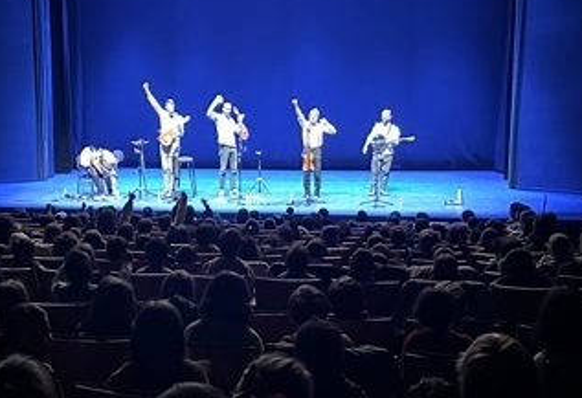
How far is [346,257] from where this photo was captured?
869 cm

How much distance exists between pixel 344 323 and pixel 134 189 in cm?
1196

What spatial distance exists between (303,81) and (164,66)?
3092mm

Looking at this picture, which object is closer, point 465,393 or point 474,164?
point 465,393

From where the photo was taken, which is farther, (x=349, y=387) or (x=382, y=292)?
(x=382, y=292)

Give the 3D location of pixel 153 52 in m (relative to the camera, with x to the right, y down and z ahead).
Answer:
(-3.03, -3.25, 19.67)

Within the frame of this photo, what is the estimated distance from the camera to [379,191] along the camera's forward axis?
15.7 m

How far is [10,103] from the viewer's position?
16752 millimetres

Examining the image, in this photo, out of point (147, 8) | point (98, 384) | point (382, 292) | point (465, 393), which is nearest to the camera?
point (465, 393)

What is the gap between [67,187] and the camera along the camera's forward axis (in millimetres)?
16827

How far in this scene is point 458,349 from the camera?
15.5 feet

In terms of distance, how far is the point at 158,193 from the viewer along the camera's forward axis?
54.3 feet

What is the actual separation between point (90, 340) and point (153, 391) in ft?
2.93

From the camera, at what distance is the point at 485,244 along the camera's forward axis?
9.74 meters

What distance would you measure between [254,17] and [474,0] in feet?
15.1

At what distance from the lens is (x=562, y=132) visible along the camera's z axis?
16418 millimetres

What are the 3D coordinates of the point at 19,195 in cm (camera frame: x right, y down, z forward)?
(-485, -5, 1575)

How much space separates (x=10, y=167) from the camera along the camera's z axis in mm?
16914

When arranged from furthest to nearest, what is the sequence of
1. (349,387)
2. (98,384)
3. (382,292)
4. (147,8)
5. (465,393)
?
(147,8)
(382,292)
(98,384)
(349,387)
(465,393)

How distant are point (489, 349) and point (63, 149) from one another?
56.1 feet

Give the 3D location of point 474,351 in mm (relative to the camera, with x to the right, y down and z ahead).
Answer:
(575, 480, 2991)

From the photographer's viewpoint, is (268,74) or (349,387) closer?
(349,387)

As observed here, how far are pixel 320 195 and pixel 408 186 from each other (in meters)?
2.11
